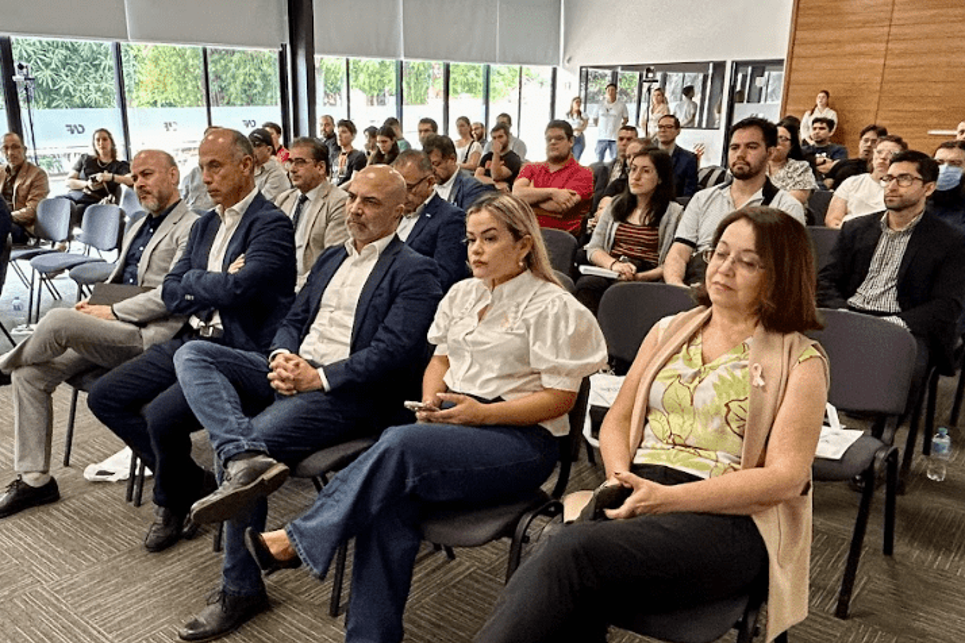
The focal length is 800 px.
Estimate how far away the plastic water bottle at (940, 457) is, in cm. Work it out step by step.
Edge pixels: (946, 427), (934, 481)
Physical span ≈ 23.8 cm
Span in pixels = √((946 - 934)² + (481 - 427)²) = 55 px
Depth = focal length × physical span / span in pixels = 800 × 23.8 / 55 = 346.2 cm
